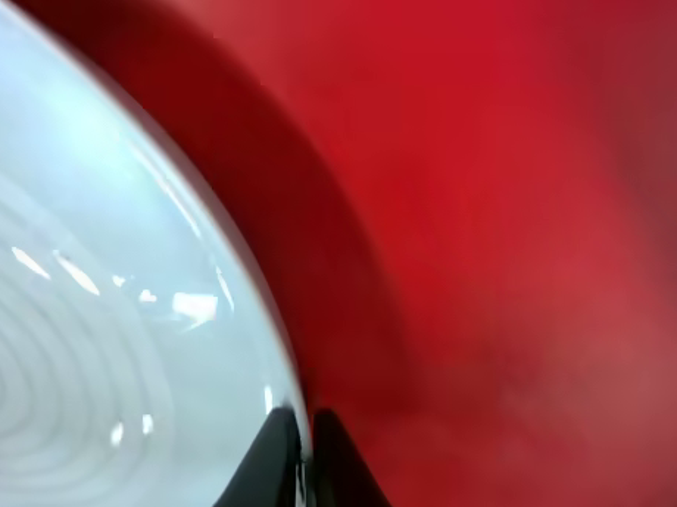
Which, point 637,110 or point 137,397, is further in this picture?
point 137,397

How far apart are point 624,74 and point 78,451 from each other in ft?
0.430

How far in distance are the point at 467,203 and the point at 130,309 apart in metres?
0.065

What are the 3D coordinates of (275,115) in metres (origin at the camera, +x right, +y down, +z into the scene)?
(-0.010, -0.021, 0.073)

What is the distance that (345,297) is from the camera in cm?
8.7

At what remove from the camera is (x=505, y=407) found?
98 millimetres

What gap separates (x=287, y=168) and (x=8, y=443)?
10.2 cm

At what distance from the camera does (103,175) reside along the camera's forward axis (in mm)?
77

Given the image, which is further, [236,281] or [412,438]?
[412,438]

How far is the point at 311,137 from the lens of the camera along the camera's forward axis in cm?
7.4

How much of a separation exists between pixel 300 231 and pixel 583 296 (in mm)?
49

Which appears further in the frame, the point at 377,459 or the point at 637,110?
the point at 377,459

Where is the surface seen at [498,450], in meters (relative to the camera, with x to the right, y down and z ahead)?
(0.033, 0.042, 0.103)

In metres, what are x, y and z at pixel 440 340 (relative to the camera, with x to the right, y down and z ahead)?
(0.019, 0.016, 0.091)

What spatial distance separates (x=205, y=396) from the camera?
0.097 meters

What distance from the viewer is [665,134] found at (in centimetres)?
7.0

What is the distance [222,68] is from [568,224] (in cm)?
5.9

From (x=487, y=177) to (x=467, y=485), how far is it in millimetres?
72

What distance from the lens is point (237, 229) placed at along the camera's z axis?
0.266 ft

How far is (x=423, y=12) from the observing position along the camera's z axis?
66 mm

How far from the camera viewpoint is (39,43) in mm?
69
